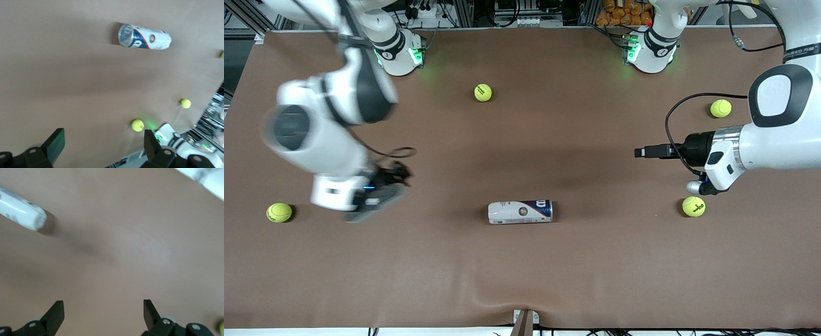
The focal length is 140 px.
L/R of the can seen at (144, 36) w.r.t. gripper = right
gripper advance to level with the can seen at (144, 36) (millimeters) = 309
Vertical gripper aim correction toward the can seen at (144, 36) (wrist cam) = up
